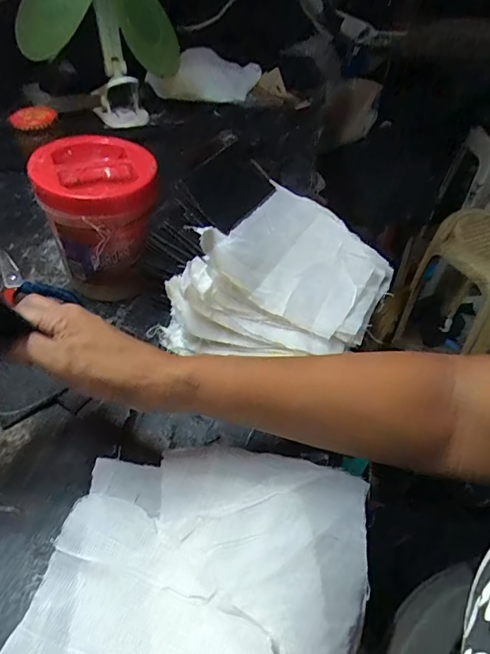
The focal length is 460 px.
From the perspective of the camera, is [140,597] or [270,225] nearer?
[140,597]

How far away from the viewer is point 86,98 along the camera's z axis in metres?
0.87

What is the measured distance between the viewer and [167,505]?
34.1cm

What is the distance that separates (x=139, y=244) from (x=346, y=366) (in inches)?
9.51

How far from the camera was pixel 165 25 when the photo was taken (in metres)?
0.68

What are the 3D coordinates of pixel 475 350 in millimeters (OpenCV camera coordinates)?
(647, 64, 1298)

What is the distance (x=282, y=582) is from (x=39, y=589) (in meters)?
0.16

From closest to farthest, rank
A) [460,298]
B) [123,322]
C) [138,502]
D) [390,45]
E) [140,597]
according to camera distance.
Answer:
[140,597]
[138,502]
[123,322]
[390,45]
[460,298]

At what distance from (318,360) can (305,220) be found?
9.36 inches

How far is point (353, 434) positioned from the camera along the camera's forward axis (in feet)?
1.10

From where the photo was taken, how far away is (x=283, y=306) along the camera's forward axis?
0.46 metres

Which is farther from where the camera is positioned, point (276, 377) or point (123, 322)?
point (123, 322)

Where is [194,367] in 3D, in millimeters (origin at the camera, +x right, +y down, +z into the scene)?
(-34, 27, 312)

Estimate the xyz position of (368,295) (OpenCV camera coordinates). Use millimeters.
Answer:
(133, -34, 499)

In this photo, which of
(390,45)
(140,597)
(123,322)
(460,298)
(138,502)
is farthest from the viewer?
(460,298)

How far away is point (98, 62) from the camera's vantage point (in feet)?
2.69

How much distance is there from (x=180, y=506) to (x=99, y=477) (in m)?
0.07

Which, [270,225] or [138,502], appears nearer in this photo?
[138,502]

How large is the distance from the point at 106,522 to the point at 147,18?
687 mm

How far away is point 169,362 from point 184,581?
14.5 centimetres

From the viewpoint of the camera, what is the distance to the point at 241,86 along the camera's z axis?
0.93 meters

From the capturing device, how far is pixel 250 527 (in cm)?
33.5

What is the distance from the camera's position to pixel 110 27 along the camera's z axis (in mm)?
774
